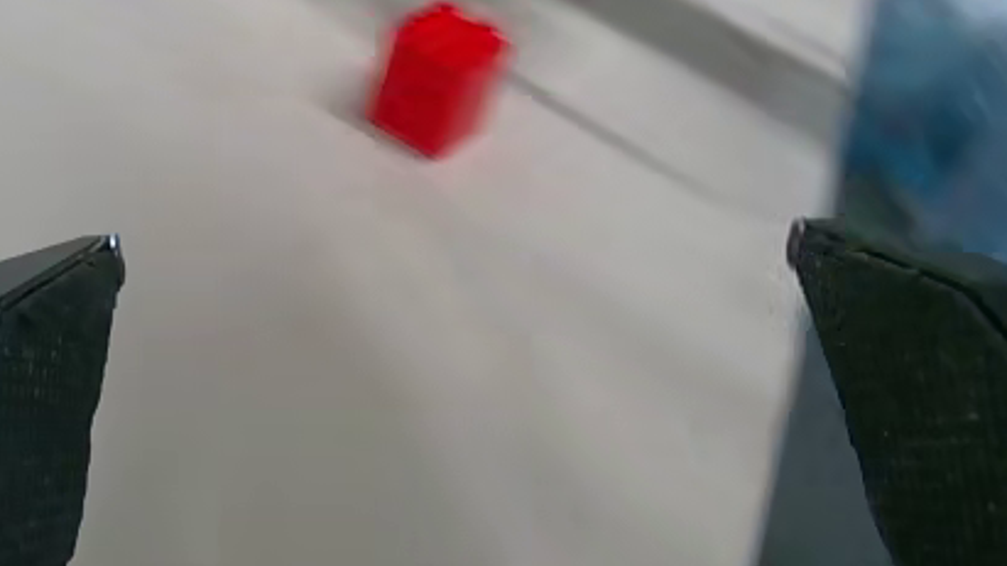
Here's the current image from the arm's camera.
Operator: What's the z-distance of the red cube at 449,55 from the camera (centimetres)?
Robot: The depth is 29.8 centimetres.
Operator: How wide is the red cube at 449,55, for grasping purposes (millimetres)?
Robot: I'd put it at 35 millimetres.
